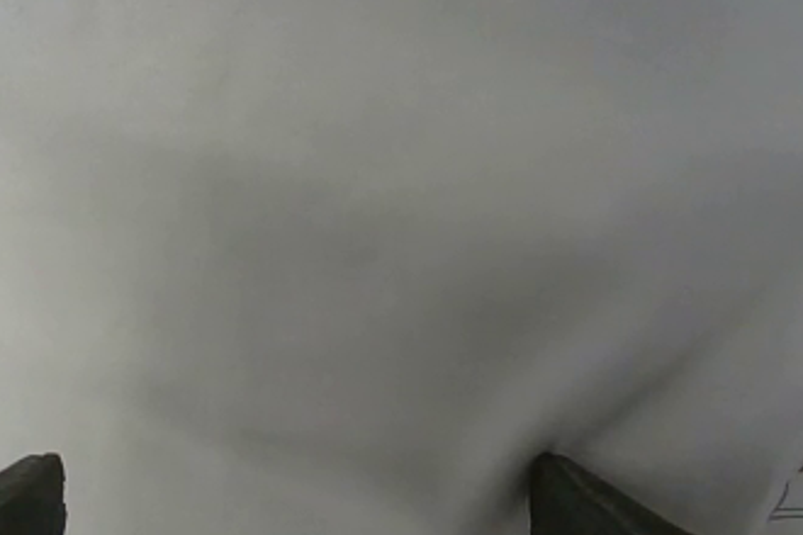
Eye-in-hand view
Would the hand remain short of the cloth near (293, 147) following a 0.074 metres forward move along its axis?
(1) Yes (2) No
Answer: (2) No
